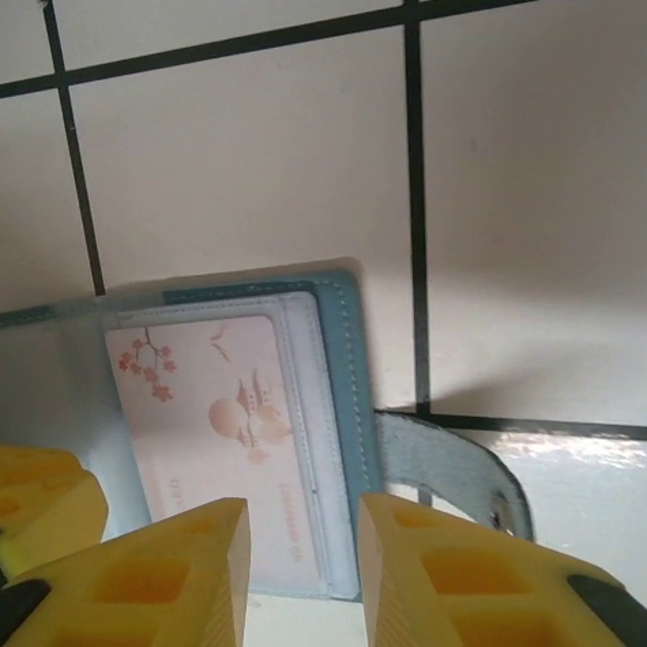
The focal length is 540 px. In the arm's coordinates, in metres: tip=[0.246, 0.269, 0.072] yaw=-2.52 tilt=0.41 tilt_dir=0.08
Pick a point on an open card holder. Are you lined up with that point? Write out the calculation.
Open card holder: pixel (343, 402)
Spot straight below the gripper: (379, 396)
Error right in the image ≈ -0.010 m
Error up in the image ≈ -0.002 m
Image right, in the arm's axes = (cos(yaw), sin(yaw)) = (cos(-2.52), sin(-2.52)) = (-0.813, -0.582)
Image up, in the arm's axes = (-sin(yaw), cos(yaw)) = (0.582, -0.813)
Move = error right × image right + error up × image up = -0.010 × (-0.813, -0.582) + (-0.002) × (0.582, -0.813) = (0.007, 0.007) m
Goal = tip + move = (0.246, 0.269) + (0.007, 0.007) = (0.253, 0.276) m
Length of the move = √(0.007² + 0.007²) = 0.010 m
Lined up (within 0.02 m)? 0.010 < 0.02, so yes
